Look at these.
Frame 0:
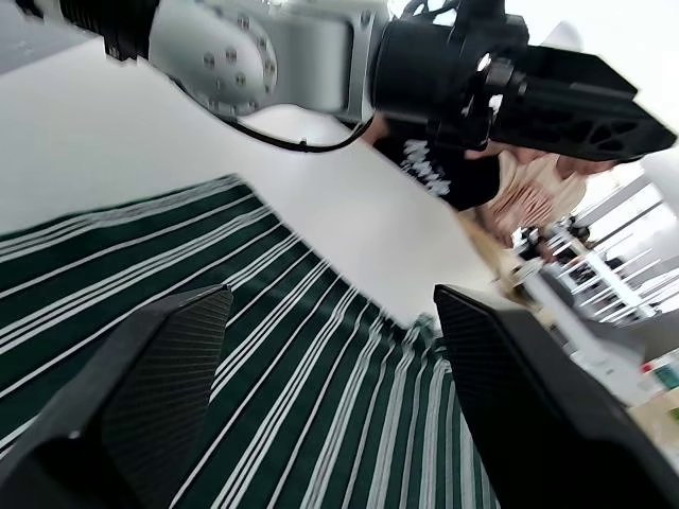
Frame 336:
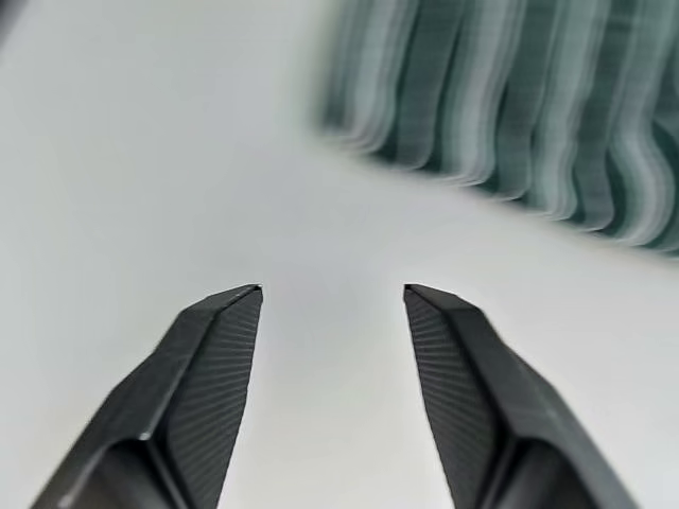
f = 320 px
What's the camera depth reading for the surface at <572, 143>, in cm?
16 centimeters
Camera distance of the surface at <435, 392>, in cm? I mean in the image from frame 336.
8 centimeters
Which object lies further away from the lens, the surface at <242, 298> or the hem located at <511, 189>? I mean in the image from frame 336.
The hem located at <511, 189>
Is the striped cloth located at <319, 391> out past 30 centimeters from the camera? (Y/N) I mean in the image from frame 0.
N
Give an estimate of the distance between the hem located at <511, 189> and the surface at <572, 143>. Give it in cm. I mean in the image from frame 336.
4 centimeters
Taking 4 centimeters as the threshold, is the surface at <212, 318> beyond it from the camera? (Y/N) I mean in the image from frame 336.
Y
